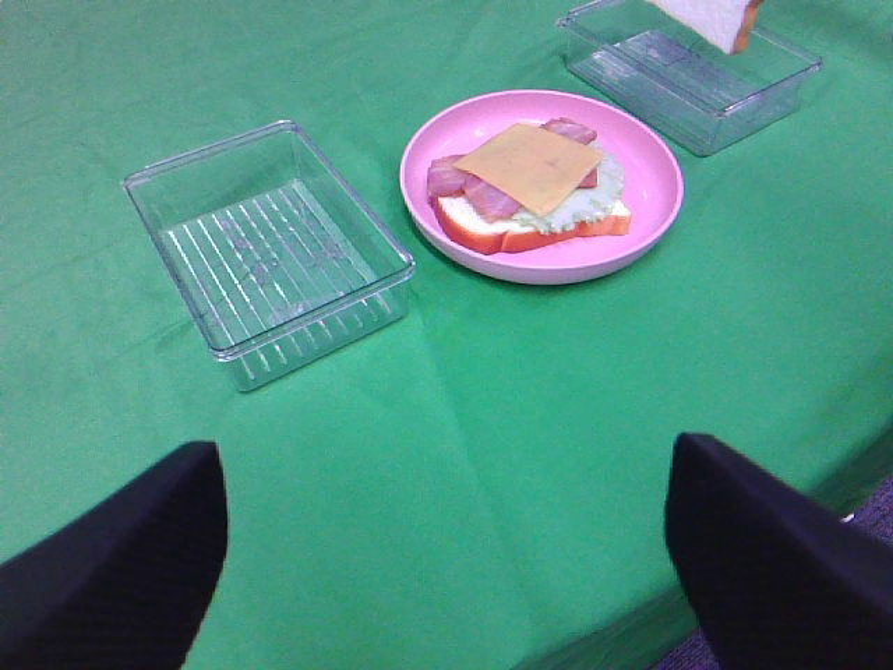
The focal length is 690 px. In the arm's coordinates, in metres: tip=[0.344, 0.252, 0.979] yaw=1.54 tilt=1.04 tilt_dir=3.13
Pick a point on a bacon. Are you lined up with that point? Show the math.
Bacon: at (444, 177)
Where the gripper would land if lowered vertically: below the image
Error right in the image ≈ 0.001 m
Error up in the image ≈ 0.351 m
Image right, in the arm's axes = (cos(yaw), sin(yaw)) = (cos(1.54), sin(1.54)) = (0.031, 1.000)
Image up, in the arm's axes = (-sin(yaw), cos(yaw)) = (-1.000, 0.031)
Move = error right × image right + error up × image up = 0.001 × (0.031, 1.000) + 0.351 × (-1.000, 0.031) = (-0.351, 0.012) m
Target = tip + move = (0.344, 0.252) + (-0.351, 0.012) = (-0.007, 0.264) m
Length of the move = √((-0.351)² + 0.012²) = 0.351 m
Lined up (within 0.02 m)? 0.351 ≥ 0.02, so no
